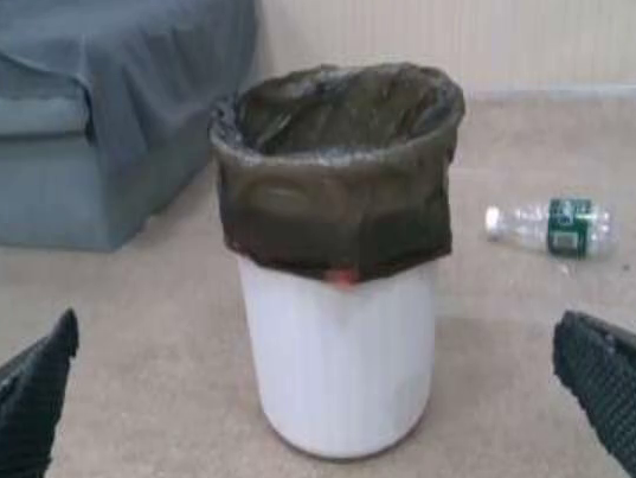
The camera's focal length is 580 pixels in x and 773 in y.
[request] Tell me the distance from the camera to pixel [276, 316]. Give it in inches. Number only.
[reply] 22.4
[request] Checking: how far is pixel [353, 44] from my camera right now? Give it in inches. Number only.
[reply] 65.5
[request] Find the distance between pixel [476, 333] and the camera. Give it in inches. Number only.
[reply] 30.1
